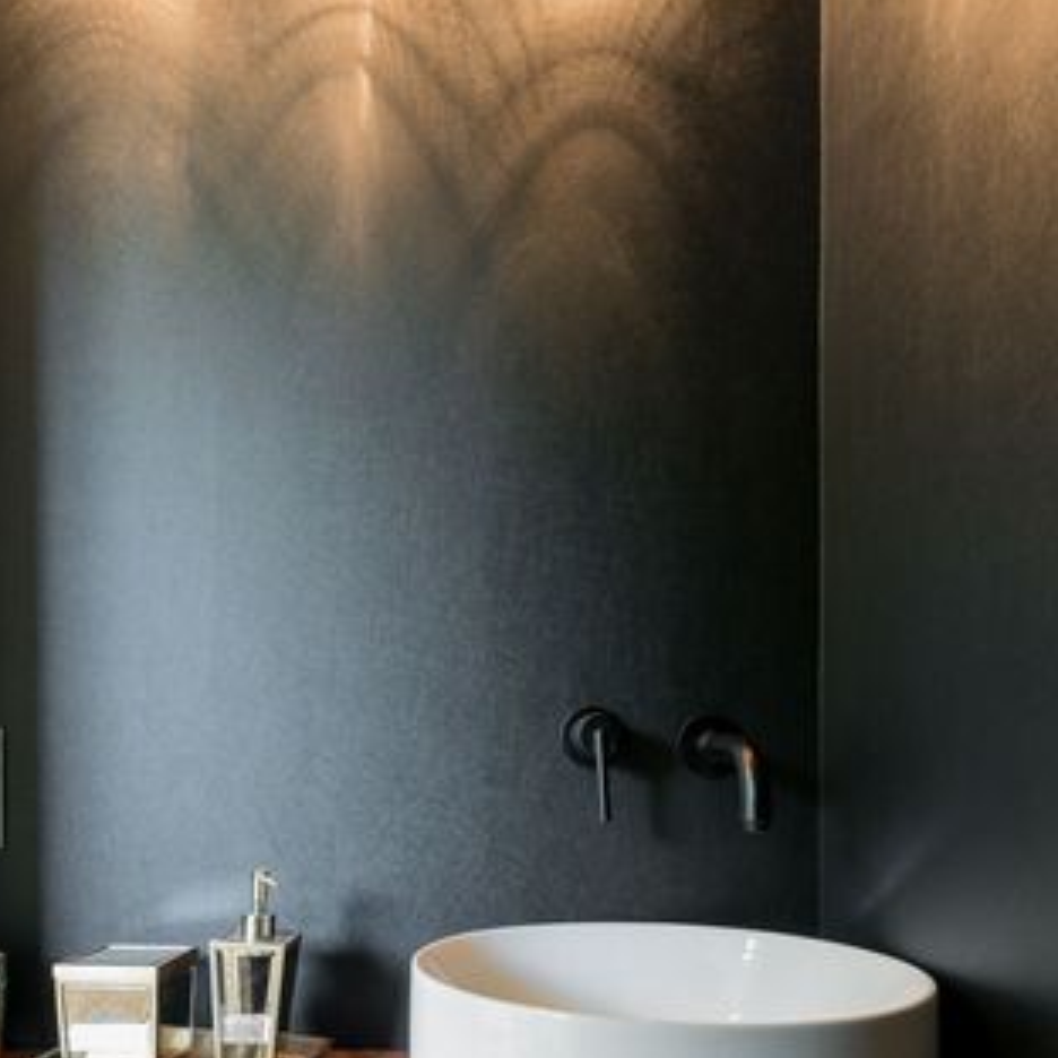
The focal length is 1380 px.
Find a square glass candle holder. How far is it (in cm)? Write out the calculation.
Position in the image: (127, 1005)
Endpoints: (59, 1035), (194, 971)
Size in pixels = sqrt((194 - 59)**2 + (1035 - 971)**2) = 149 px
Actual size ~ 12.6 cm
Depth = focal length * actual size / size in pixels = 1380 * 12.6 / 149 = 116.7 cm
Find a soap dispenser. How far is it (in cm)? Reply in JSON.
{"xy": [252, 985], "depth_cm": 114.6}
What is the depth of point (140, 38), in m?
1.288
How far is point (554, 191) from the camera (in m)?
1.280
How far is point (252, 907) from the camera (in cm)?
124.4
